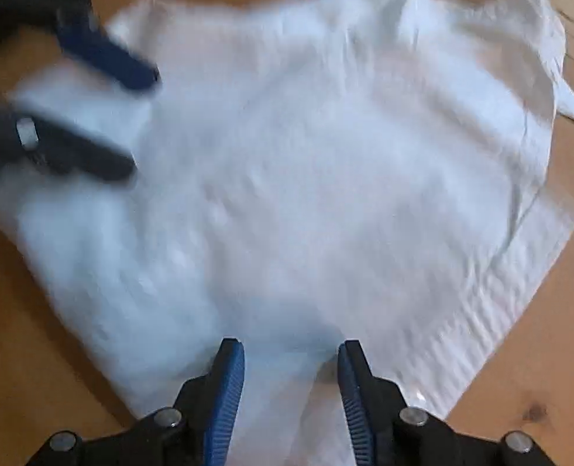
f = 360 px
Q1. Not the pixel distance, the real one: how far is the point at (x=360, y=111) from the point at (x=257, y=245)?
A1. The vector from the point at (x=360, y=111) to the point at (x=257, y=245) has a length of 97 mm.

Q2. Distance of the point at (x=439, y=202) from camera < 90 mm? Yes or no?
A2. No.

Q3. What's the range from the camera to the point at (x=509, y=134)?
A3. From where the picture was taken, the point at (x=509, y=134) is about 196 mm away.

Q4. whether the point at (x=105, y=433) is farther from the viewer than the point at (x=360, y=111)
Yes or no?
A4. No.

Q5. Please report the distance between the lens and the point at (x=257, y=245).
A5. The point at (x=257, y=245) has a depth from the camera of 152 mm.

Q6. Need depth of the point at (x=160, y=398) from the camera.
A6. The scene depth at the point at (x=160, y=398) is 129 mm.

